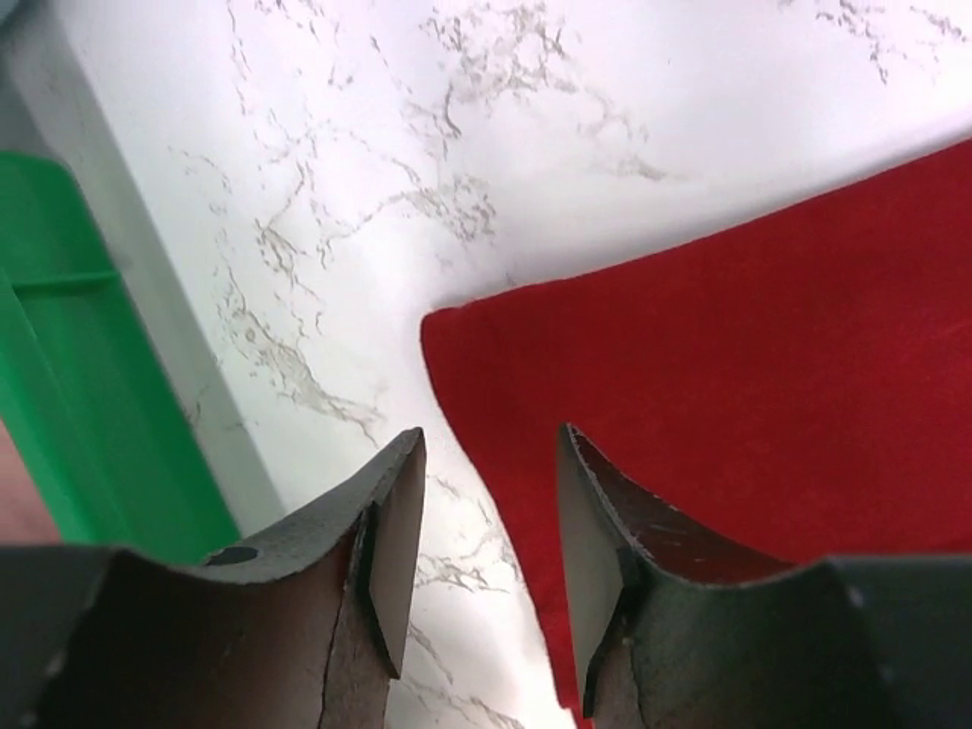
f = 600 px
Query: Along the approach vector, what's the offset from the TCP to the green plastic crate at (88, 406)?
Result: 2.6 centimetres.
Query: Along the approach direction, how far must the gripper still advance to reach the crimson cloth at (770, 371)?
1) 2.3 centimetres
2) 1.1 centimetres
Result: 1)
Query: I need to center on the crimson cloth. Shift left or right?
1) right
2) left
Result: 1)
